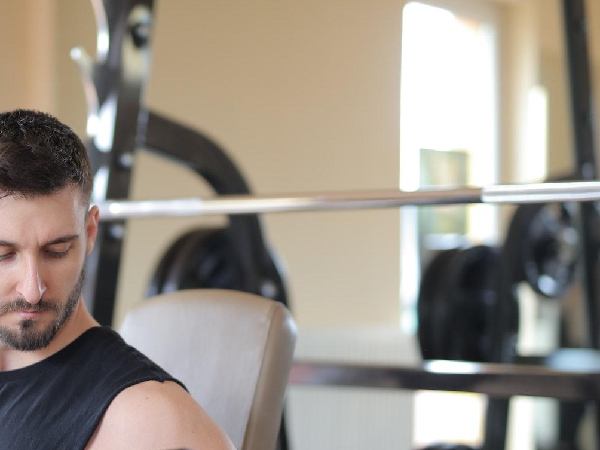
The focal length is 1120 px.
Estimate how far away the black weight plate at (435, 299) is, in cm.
312.1
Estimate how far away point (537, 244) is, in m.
3.383
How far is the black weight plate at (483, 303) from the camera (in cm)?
318.2
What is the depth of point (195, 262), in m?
2.375
